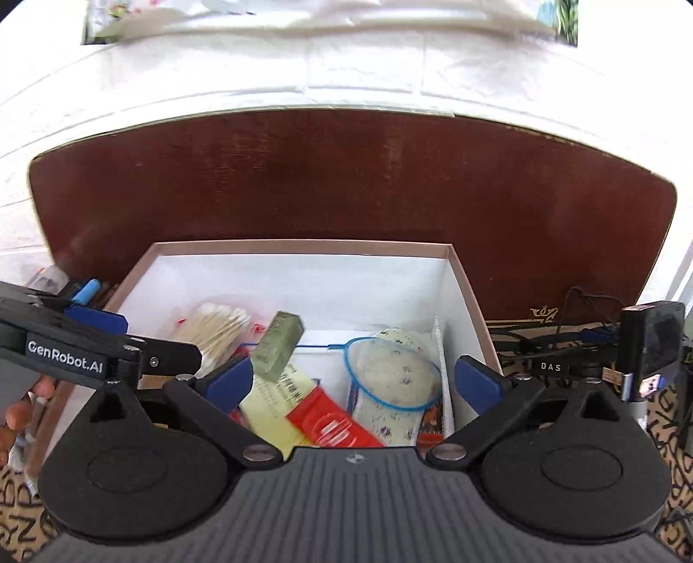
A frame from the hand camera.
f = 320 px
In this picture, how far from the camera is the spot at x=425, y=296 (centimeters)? 32.4 centimeters
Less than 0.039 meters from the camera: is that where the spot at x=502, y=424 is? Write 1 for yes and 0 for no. 0
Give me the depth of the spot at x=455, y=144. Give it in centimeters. 25.5 centimeters
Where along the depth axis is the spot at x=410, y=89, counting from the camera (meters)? 0.251 meters
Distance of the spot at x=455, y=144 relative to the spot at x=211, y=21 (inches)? 9.6 inches
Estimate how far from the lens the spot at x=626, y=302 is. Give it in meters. 0.364 meters
